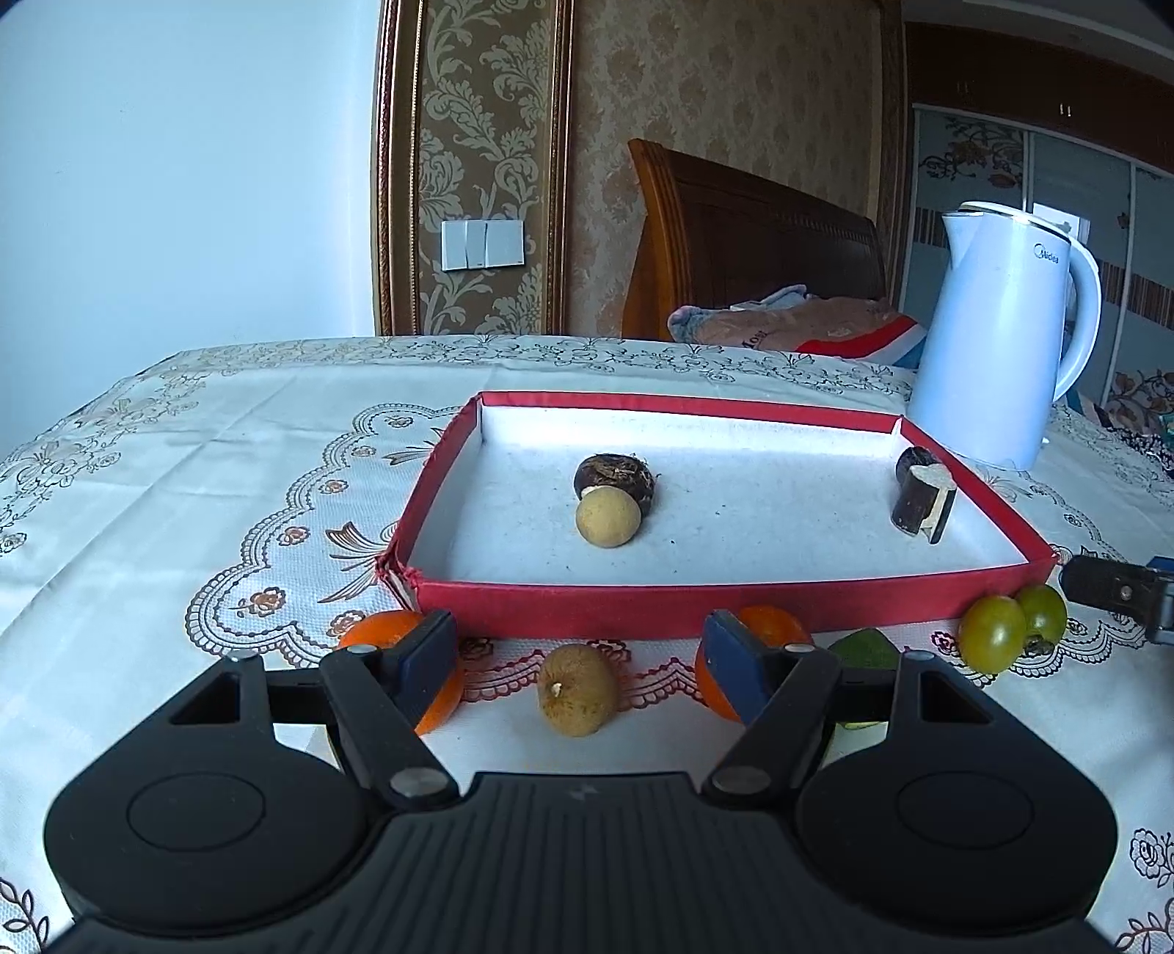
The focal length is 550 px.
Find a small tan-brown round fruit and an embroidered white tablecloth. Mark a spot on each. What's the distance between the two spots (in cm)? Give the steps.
Small tan-brown round fruit: at (576, 690), depth ≈ 16.1 cm
Embroidered white tablecloth: at (183, 514), depth ≈ 26.2 cm
Gap across the image ≈ 23.7 cm
Depth gap = 26.2 - 16.1 = 10.1 cm
Distance = √(gap across the image² + depth gap²) = √(23.7² + 10.1²) = 25.8 cm
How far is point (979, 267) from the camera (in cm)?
35.1
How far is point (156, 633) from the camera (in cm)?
18.2
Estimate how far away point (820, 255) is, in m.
1.742
